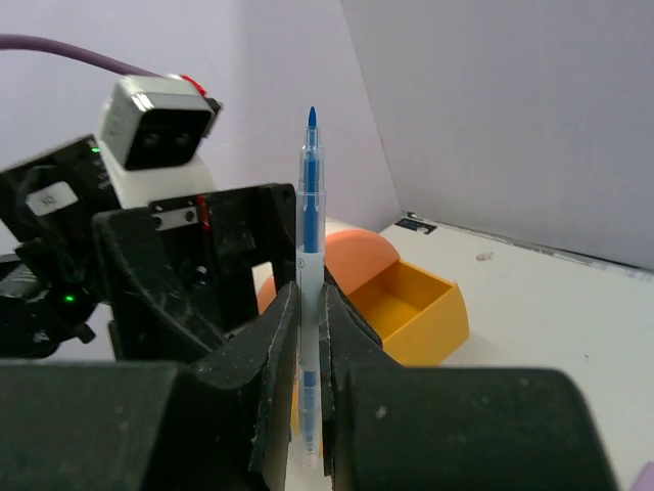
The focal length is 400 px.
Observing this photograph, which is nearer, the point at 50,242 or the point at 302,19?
the point at 50,242

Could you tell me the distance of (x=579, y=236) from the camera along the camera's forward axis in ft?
2.17

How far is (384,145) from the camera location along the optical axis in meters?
0.92

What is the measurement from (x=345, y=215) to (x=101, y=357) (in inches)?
22.24

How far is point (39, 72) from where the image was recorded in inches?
22.27

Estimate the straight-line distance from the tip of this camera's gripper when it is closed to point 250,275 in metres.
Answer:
0.11

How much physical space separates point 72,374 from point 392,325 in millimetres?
513

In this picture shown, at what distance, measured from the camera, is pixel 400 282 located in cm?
53.1

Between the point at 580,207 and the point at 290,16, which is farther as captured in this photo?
the point at 290,16

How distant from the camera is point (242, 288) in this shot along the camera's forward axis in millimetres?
245

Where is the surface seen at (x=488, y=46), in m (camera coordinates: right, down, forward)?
(0.248, -0.314, 0.607)

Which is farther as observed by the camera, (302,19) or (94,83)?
(302,19)

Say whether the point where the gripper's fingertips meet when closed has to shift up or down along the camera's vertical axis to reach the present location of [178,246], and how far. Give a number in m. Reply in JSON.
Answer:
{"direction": "up", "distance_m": 0.020}

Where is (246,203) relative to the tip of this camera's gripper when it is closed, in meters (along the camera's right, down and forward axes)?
(-0.042, -0.046, 0.091)

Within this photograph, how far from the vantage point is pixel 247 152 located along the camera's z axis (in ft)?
2.49

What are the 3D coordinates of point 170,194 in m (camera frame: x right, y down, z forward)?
(-0.083, -0.030, 0.210)

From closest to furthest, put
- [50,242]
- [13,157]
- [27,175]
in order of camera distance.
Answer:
1. [27,175]
2. [50,242]
3. [13,157]

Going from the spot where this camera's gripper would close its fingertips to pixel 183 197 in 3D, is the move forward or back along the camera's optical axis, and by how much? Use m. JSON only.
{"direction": "forward", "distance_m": 0.064}

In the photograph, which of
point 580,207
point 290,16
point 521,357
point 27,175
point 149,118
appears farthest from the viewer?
point 290,16

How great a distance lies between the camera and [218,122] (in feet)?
2.35

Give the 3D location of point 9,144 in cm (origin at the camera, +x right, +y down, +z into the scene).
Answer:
(-45.6, -15.3, 56.8)

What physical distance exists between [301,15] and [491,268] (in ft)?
1.91

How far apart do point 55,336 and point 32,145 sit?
460mm

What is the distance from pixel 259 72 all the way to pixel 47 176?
59.1 centimetres

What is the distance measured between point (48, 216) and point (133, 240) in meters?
0.09

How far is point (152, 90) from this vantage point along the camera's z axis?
182 mm

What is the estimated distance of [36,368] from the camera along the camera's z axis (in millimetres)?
35
